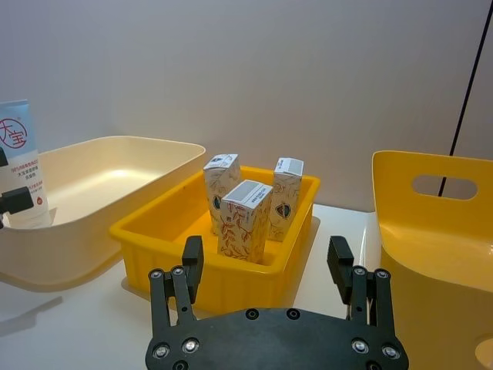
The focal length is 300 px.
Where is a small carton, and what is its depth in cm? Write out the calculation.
Pixel: (288, 173)
Opposite edges: (280, 241), (290, 158)
Span in the image = sqrt((290 - 280)^2 + (241 - 158)^2) = 84 px
True span ≈ 11.1 cm
Distance from the camera = focal length * true span / span in the image = 300 * 11.1 / 84 = 39.6 cm
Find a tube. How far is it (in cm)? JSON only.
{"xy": [21, 173], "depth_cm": 38.6}
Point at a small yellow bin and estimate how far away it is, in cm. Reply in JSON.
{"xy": [269, 283], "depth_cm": 25.1}
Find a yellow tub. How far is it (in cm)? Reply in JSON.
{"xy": [437, 239], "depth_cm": 42.5}
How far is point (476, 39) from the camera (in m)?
0.379
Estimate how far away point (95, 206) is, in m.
0.510
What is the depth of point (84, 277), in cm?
33.3
